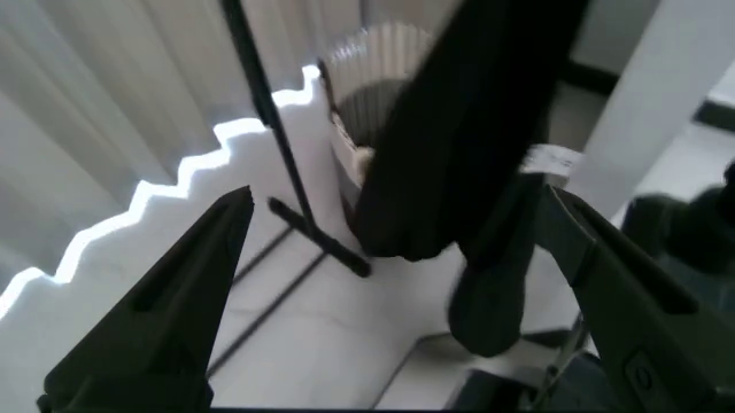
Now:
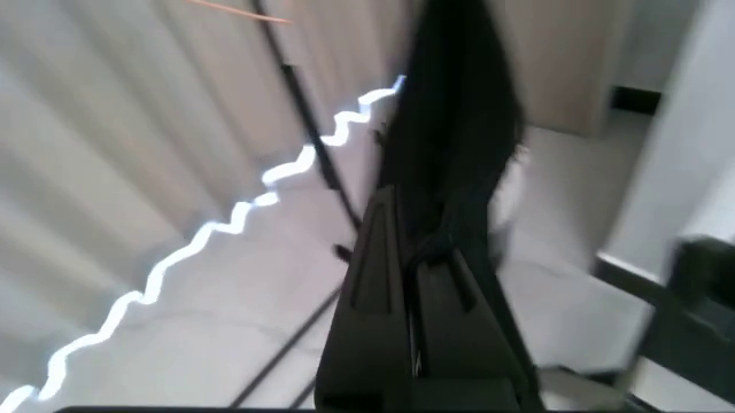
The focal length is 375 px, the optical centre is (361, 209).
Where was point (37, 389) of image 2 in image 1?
out of view
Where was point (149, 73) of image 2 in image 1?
out of view
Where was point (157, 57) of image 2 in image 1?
out of view
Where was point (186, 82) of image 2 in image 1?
out of view
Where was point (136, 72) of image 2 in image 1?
out of view
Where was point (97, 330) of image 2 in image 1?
out of view
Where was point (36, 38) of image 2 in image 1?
out of view
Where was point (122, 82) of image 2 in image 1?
out of view
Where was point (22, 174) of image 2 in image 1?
out of view
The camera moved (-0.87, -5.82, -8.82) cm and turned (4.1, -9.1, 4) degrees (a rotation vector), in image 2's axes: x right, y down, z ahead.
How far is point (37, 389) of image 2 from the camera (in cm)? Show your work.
In image 1: out of view, so can't triangulate
Depth by eye ≈ 119.5 cm
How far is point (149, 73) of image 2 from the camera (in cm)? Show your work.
In image 1: out of view, so can't triangulate
Depth by eye ≈ 111.2 cm
